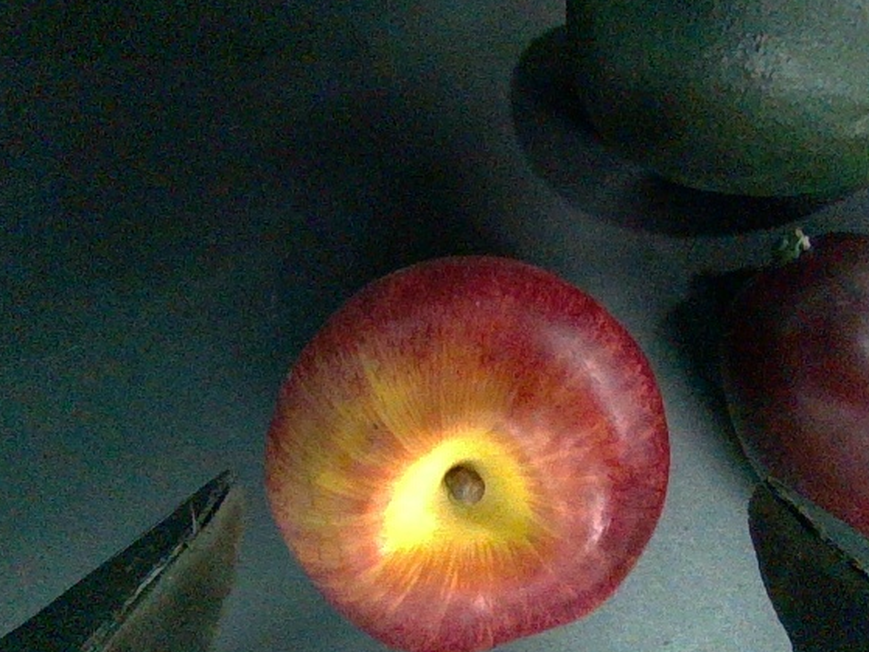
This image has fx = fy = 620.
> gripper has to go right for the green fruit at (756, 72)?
Yes.
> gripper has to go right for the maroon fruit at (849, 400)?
Yes.
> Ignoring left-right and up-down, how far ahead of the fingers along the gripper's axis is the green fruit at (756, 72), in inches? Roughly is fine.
2in.
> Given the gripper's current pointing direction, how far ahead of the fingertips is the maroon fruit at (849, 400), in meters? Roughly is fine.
0.03m.
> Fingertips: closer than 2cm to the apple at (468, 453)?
Yes.
